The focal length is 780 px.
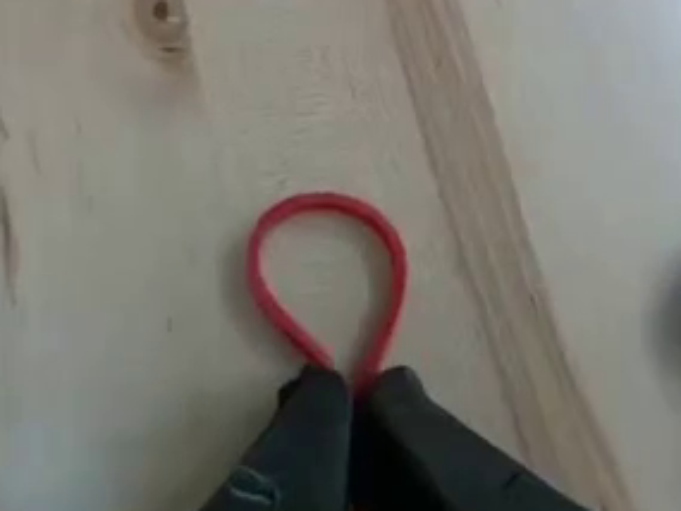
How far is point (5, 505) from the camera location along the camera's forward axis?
9.7 centimetres

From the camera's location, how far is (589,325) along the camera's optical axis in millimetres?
108

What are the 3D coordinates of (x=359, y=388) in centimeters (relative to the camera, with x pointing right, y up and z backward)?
(0.2, -1.7, -10.2)

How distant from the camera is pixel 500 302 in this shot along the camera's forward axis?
0.108 m

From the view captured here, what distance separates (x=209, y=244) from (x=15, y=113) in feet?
0.114

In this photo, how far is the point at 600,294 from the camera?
0.359 ft

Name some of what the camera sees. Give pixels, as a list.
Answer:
- small red rubber band (333,285)

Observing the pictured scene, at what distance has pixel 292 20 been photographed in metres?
0.118

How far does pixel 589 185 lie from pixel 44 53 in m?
0.082

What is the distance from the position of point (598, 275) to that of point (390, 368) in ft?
0.105

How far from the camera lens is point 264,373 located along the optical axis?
0.341ft

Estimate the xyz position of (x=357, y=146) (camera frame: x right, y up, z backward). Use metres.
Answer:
(0.002, 0.016, -0.113)

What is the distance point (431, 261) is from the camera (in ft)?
0.359

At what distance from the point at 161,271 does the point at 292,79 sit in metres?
0.034

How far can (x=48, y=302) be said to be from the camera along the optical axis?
10.4cm
